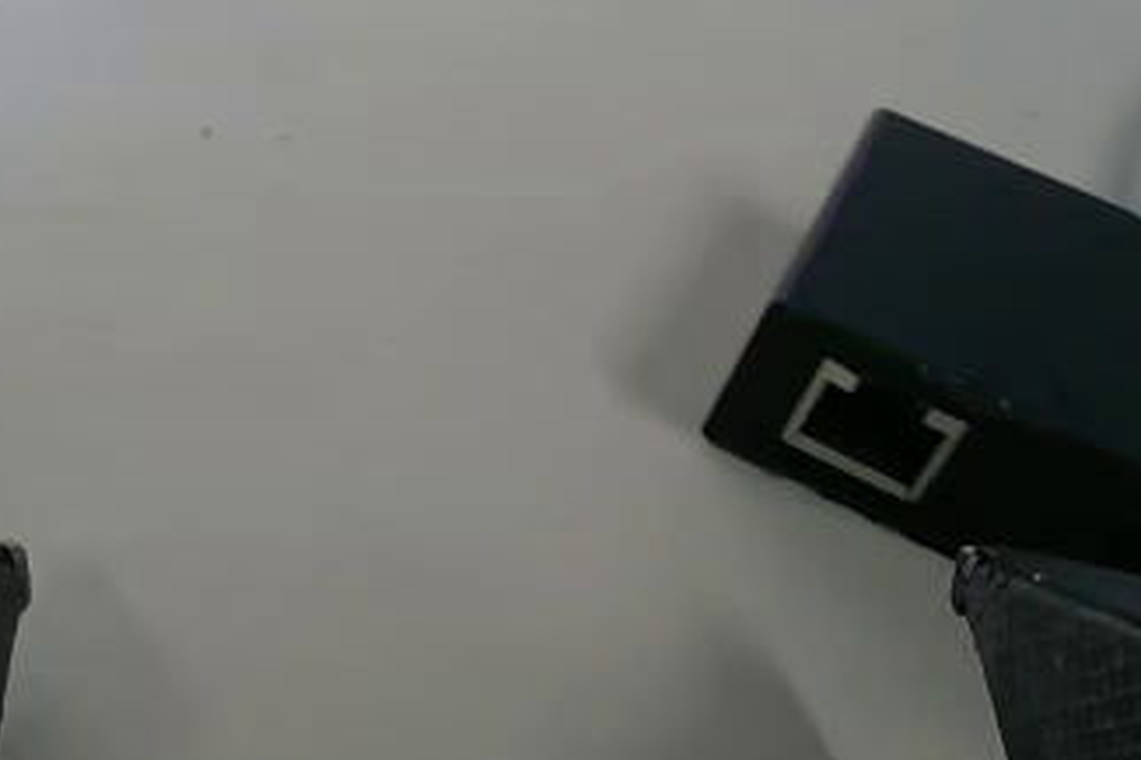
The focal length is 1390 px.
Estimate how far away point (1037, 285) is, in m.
0.136
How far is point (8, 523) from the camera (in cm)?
11.9
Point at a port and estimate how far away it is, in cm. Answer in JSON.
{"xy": [852, 425], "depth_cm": 13.2}
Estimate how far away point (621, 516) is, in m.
0.136
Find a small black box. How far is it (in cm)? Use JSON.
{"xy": [992, 362], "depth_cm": 12.6}
